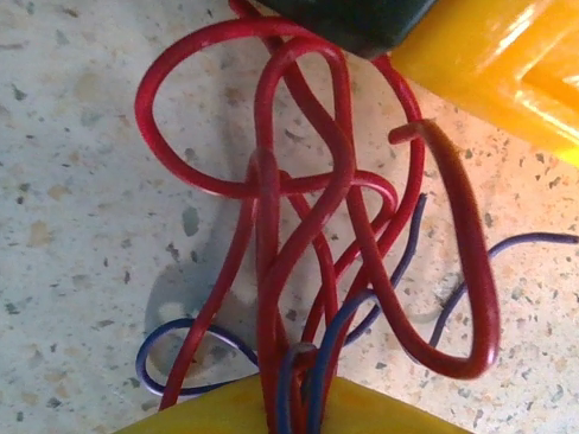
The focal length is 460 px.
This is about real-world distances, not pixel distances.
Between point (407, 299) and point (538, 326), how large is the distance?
42 mm

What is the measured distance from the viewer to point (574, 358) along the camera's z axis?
12.7 cm

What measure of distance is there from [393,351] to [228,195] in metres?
0.056

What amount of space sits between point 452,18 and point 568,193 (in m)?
0.079

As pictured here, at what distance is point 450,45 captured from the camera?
6.5cm

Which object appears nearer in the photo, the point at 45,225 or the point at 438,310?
the point at 45,225

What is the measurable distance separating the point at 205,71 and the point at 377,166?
41 millimetres

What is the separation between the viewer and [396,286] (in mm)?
106

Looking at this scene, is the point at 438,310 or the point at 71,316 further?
the point at 438,310

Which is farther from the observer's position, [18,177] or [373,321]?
[373,321]

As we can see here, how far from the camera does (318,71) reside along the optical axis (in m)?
0.094

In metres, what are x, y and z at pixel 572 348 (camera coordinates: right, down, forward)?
(0.079, 0.036, 0.127)

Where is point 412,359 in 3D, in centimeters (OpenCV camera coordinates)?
(2.9, 3.3, 10.7)

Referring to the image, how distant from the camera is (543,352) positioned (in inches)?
4.86

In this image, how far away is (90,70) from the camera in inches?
3.18

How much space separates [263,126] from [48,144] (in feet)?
0.124

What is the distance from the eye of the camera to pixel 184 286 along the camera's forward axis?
90mm

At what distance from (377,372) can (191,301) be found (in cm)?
4.7

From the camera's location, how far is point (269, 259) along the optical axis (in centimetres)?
6.7

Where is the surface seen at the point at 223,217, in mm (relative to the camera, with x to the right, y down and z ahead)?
(-13, 0, 91)

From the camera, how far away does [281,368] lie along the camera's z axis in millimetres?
69
